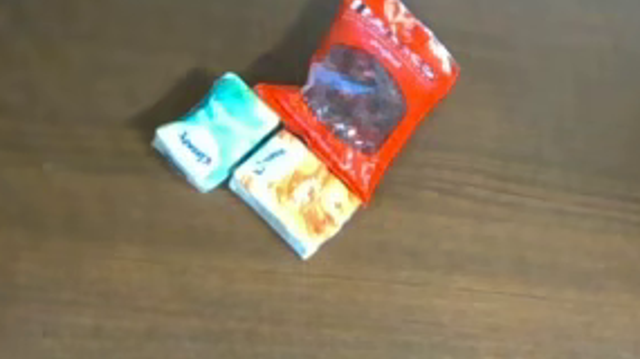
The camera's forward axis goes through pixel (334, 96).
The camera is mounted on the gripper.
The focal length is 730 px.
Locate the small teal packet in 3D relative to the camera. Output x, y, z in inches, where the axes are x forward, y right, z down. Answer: (19.2, -3.2, 1.1)
